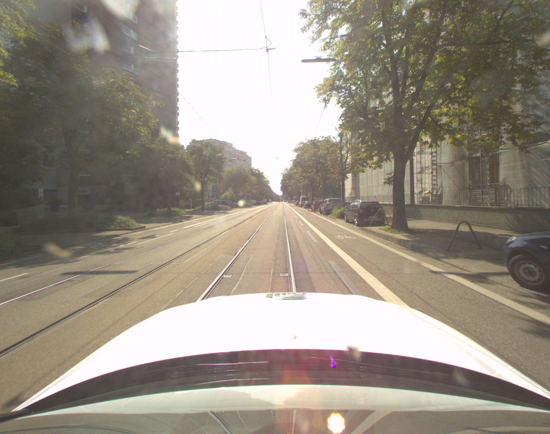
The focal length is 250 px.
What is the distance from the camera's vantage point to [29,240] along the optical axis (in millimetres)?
8716

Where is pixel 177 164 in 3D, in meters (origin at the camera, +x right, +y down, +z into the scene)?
(-9.16, -4.95, 23.56)

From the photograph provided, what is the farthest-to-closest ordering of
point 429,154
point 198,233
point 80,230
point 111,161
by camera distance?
point 429,154 > point 111,161 > point 80,230 > point 198,233

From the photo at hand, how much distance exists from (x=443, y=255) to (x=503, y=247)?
186 cm

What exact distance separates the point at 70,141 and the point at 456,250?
762 inches

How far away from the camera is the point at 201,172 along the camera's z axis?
36405mm

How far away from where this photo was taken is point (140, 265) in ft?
20.6

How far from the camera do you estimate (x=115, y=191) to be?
37649 millimetres

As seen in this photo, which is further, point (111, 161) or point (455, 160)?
point (455, 160)

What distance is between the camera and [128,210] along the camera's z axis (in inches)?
1442

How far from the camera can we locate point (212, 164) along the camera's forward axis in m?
36.0

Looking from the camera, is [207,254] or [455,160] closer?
[207,254]

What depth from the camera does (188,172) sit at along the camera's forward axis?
27194 millimetres

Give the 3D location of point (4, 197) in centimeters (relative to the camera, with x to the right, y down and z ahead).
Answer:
(-2410, -182, 2295)

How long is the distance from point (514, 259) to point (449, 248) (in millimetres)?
2760

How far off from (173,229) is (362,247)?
10618 millimetres

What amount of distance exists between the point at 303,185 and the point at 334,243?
43.4 meters

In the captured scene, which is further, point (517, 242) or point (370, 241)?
point (370, 241)

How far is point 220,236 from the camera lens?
35.0 feet

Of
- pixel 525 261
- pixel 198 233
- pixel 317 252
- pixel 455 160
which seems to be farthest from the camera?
pixel 455 160

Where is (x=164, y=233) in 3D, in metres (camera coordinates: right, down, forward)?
(-5.44, 0.77, 12.55)

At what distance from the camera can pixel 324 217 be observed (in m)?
20.7

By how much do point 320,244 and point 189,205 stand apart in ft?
126
